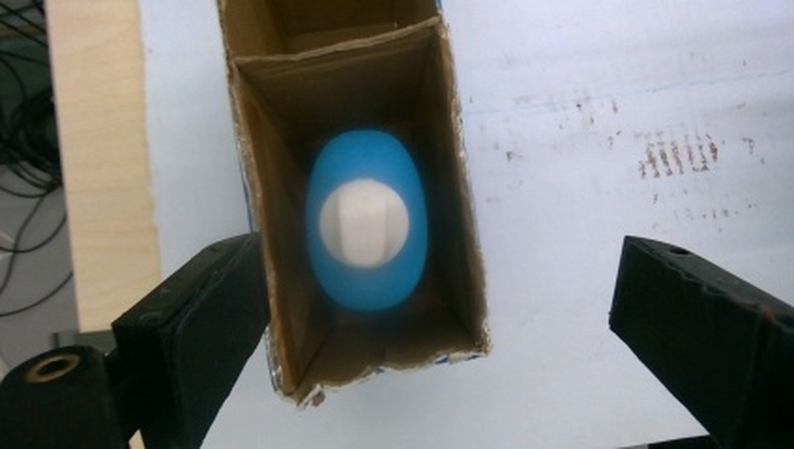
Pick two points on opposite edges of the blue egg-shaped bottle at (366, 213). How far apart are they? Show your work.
Physical size: about 8.0 cm
Endpoints: (366, 131), (366, 311)
Apparent size = 311 - 131 = 180 px
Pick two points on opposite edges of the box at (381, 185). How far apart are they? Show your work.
Physical size: about 9.5 cm
Endpoints: (252, 204), (465, 173)
Apparent size = sqrt((465 - 252)^2 + (204 - 173)^2) = 215 px
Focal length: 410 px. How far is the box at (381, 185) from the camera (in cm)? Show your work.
Depth = focal length * physical size / apparent size = 410 * 9.5 / 215 = 18.1 cm
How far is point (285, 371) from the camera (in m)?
0.17
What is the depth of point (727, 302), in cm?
6.5
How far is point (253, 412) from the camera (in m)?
0.34
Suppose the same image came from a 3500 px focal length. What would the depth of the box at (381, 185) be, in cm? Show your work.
Depth = focal length * physical size / apparent size = 3500 * 9.5 / 215 = 154.7 cm
